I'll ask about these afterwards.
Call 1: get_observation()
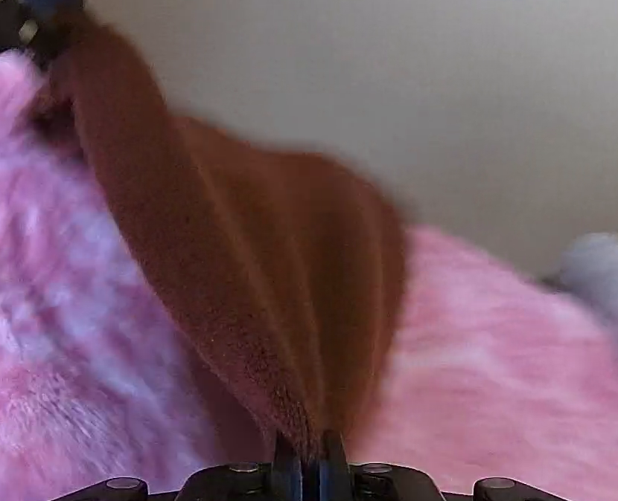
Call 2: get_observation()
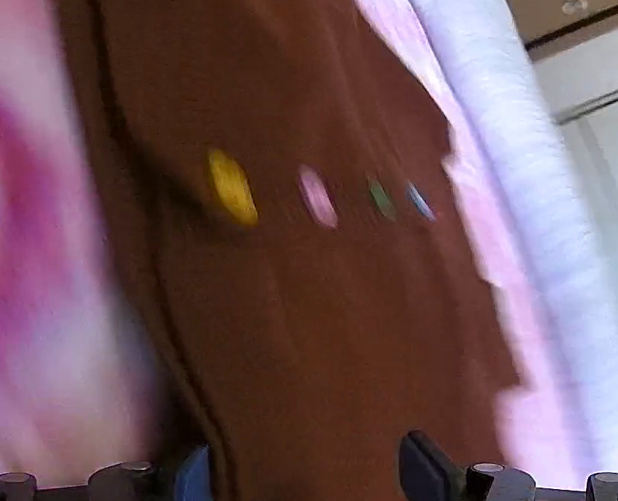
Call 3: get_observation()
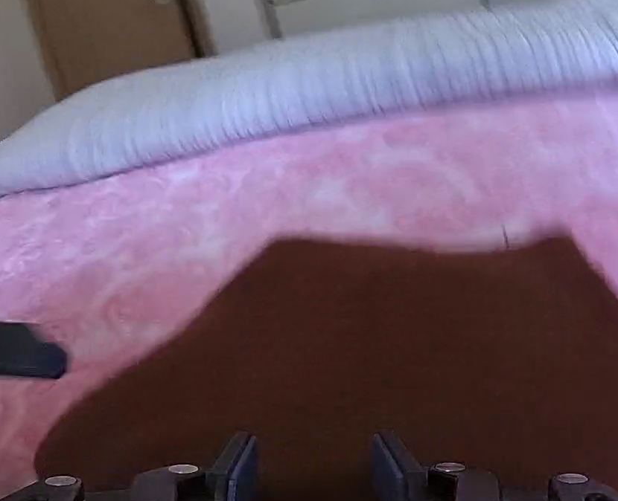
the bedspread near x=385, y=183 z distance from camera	0.59m
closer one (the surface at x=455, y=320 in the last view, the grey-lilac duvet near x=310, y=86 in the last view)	the surface at x=455, y=320 in the last view
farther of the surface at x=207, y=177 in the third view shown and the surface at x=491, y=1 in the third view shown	the surface at x=491, y=1 in the third view shown
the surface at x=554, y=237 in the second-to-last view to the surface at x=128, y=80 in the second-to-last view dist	0.72m
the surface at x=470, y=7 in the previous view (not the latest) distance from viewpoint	0.83m
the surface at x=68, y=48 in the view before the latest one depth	0.15m
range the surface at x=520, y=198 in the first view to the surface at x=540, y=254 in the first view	0.22m
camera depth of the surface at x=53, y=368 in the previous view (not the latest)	0.12m
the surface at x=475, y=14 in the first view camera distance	1.17m
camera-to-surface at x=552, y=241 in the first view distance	1.54m
